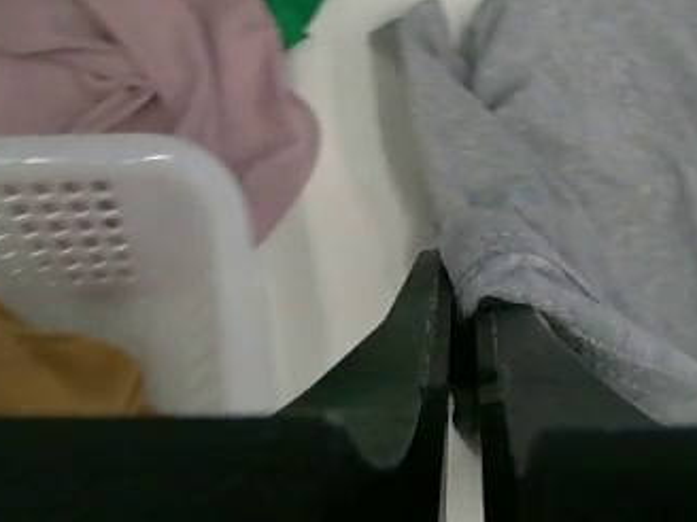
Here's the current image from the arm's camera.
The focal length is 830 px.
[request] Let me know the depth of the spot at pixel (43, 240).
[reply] Around 36.0 cm
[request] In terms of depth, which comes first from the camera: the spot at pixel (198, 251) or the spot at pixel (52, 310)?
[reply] The spot at pixel (198, 251)
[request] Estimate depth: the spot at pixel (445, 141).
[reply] Around 41.2 cm
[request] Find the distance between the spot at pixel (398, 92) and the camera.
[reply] Around 45.2 cm
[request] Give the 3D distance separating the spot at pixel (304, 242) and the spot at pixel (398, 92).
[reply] Around 10.0 cm
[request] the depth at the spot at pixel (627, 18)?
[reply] Around 47.9 cm
